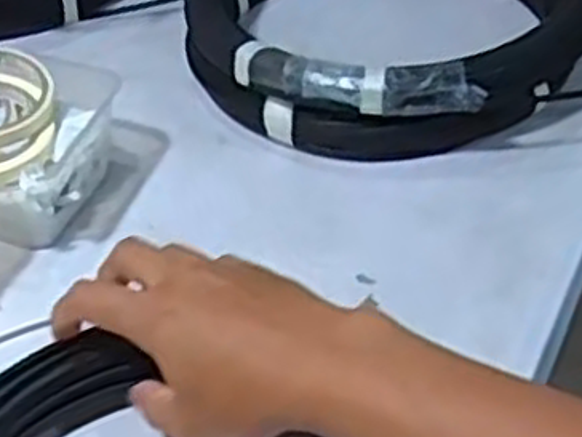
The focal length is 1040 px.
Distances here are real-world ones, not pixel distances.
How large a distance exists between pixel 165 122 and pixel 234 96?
69mm

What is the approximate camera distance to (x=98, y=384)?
54.8 cm

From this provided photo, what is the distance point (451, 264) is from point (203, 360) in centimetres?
20.8

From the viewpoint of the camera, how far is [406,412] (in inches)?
16.63

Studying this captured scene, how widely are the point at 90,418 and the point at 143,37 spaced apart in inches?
14.75

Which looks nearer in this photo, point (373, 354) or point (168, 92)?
point (373, 354)

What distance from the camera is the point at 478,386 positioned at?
1.401 ft

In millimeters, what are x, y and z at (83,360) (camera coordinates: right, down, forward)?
(-108, 74, 540)

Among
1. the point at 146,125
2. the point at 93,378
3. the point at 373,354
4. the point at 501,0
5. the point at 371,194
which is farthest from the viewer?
the point at 501,0

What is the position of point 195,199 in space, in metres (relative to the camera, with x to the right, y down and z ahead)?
(-0.063, -0.013, 0.681)

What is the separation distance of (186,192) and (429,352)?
0.279m

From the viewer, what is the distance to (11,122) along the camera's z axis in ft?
2.171

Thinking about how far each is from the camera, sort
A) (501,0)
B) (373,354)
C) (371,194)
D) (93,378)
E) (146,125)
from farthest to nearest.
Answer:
(501,0), (146,125), (371,194), (93,378), (373,354)

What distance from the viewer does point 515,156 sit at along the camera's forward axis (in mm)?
696

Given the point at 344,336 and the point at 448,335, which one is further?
the point at 448,335

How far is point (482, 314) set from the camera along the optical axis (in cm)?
59.3

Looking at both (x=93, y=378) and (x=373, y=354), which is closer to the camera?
(x=373, y=354)

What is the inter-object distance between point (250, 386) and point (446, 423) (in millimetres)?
92

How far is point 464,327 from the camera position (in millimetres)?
590

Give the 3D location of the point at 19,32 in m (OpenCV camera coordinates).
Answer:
(-0.223, -0.153, 0.838)

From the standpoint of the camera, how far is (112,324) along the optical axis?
50.3cm

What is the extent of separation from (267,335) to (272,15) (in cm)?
43.9

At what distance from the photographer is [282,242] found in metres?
0.649
